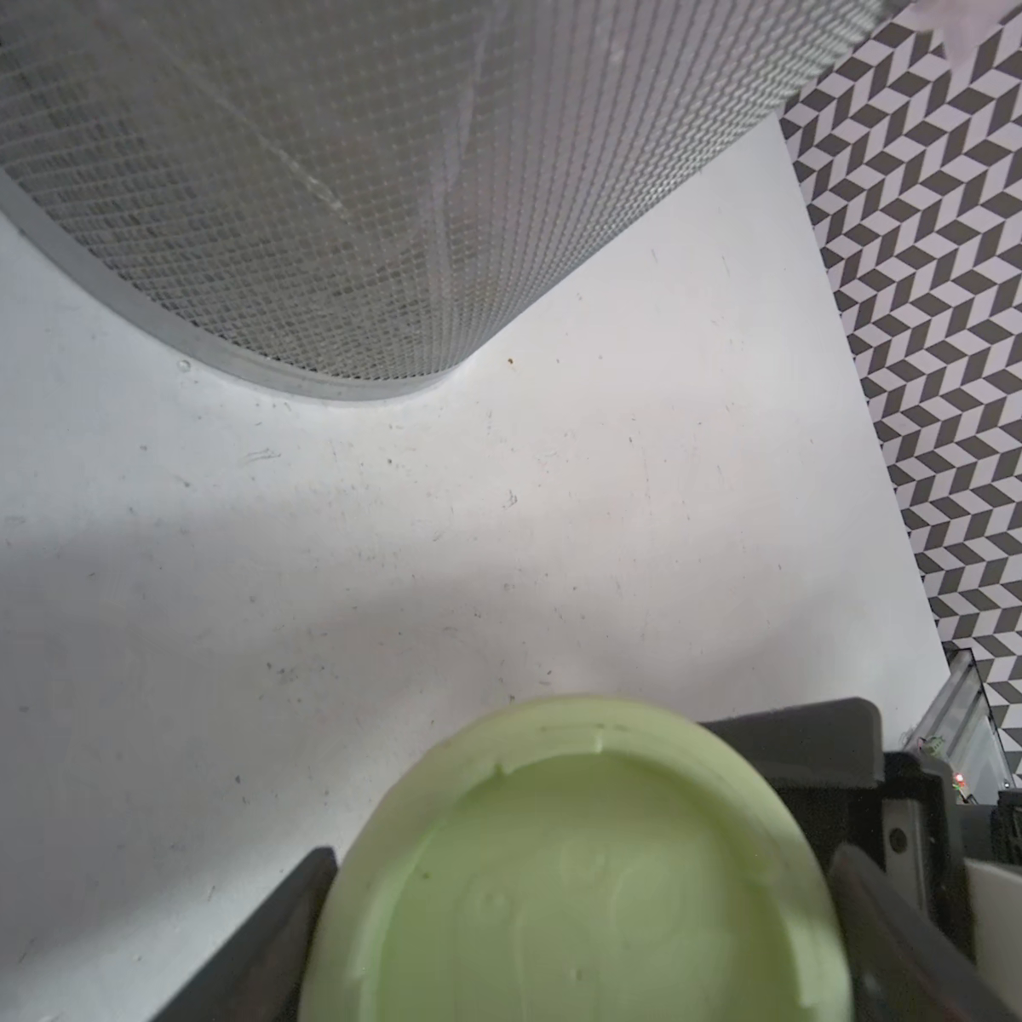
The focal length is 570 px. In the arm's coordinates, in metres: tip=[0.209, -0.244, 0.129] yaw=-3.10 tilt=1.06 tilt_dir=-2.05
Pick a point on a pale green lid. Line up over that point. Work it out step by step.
Pale green lid: at (589, 921)
Spot straight below the gripper: (551, 866)
Gap right in the image: about -0.002 m
Gap up in the image: about -0.006 m
Image right, in the arm's axes = (cos(yaw), sin(yaw)) = (cos(-3.10), sin(-3.10)) = (-0.999, -0.042)
Image up, in the arm's axes = (-sin(yaw), cos(yaw)) = (0.042, -0.999)
Move = gap right * image right + gap up * image up = -0.002 * (-0.999, -0.042) + (-0.006) * (0.042, -0.999) = (0.002, 0.006) m
Target = tip + move = (0.209, -0.244) + (0.002, 0.006) = (0.211, -0.238) m
Length of the move = sqrt(0.002^2 + 0.006^2) = 0.006 m
Lined up to begin with (within 0.02 m)? 0.006 < 0.02, so yes
